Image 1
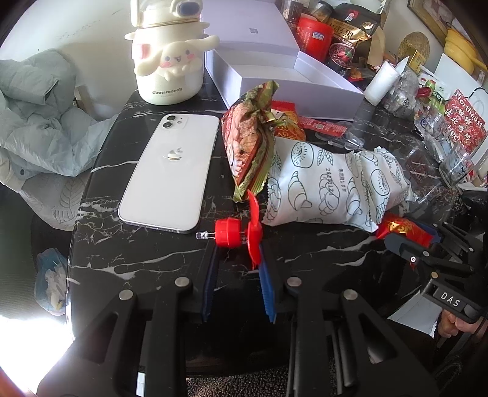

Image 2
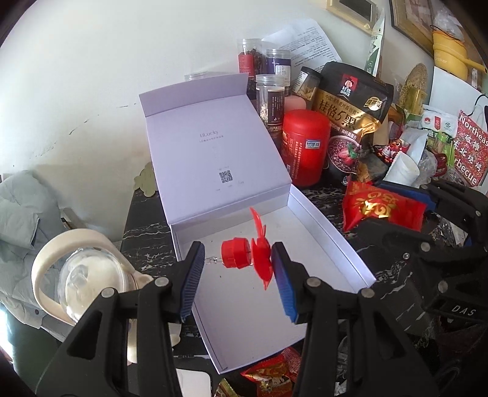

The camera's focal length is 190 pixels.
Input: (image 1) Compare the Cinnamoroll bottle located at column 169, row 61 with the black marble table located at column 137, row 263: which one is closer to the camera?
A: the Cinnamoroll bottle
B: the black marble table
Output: B
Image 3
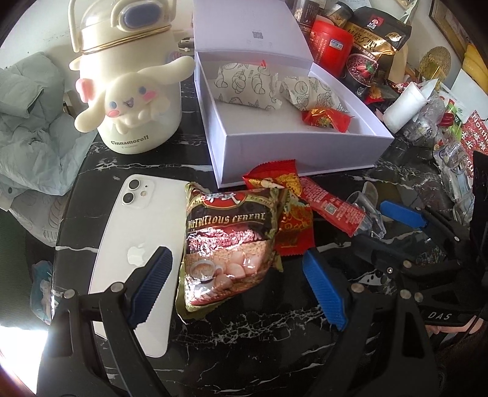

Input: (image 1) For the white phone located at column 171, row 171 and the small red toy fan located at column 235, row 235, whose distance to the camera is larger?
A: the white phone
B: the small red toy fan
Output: A
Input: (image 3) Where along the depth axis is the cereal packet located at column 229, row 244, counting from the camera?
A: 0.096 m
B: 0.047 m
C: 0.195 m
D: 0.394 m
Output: A
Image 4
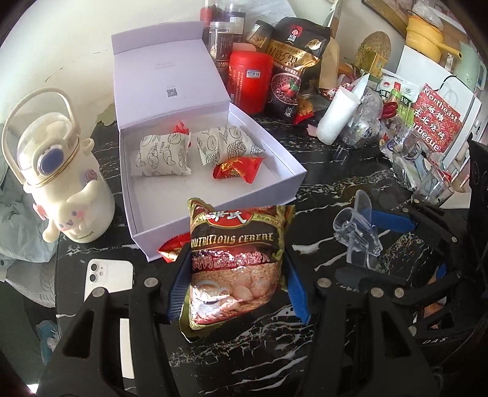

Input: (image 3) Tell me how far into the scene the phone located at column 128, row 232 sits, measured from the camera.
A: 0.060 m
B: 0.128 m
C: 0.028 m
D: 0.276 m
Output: B
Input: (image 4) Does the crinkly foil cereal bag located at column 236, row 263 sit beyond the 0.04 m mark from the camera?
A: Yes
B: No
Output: A
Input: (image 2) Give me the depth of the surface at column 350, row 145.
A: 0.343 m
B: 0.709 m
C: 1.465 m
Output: A
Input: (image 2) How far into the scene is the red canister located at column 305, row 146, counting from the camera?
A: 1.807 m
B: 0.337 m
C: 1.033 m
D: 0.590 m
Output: B
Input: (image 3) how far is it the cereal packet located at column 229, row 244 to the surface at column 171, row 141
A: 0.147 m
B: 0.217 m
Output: A
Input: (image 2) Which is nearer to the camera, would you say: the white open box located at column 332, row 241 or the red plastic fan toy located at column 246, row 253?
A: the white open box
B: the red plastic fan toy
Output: B
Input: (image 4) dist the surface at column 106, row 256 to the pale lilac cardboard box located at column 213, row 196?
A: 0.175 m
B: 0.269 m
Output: A
